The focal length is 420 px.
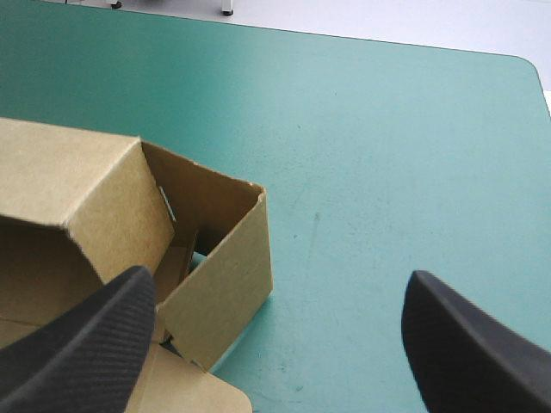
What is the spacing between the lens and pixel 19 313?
1.372ft

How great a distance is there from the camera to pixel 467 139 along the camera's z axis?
58.5 cm

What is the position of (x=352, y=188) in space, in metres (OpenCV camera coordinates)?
(0.097, 0.003, 0.531)

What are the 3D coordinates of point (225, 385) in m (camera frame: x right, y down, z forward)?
(-0.042, 0.171, 0.369)

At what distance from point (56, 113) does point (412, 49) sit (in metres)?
0.552

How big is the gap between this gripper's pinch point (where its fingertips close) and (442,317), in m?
0.045

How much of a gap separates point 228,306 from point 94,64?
474 millimetres

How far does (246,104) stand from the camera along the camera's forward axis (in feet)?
2.019

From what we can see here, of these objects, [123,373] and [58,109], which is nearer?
[123,373]

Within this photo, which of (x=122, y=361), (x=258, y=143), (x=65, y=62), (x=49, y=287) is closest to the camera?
(x=122, y=361)

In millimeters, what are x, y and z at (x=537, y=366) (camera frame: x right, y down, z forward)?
(46, 31, 75)

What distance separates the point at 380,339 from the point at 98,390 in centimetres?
38.0

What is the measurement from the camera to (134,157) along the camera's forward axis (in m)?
0.341

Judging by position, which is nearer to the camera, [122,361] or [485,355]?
[485,355]

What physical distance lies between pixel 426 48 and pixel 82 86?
21.30 inches

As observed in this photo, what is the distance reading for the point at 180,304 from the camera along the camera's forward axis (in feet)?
0.965

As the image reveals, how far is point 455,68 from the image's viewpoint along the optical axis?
2.214 feet

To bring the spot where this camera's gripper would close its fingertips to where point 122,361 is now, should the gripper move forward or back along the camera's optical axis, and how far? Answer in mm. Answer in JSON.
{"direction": "back", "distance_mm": 22}

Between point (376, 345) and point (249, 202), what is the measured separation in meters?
0.201

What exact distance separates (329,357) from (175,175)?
22.7 cm

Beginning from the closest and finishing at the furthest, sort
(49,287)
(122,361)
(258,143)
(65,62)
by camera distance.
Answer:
(122,361) → (49,287) → (258,143) → (65,62)

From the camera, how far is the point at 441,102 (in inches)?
24.70

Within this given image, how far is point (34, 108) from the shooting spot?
1.957 ft

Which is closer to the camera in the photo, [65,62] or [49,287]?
[49,287]

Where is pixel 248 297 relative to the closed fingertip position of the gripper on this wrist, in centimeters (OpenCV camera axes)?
(-2.6, 7.0, 27.2)

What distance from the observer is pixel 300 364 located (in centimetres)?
40.8

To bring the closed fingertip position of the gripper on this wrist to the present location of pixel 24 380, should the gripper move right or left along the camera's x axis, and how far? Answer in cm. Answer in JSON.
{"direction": "left", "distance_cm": 4.0}
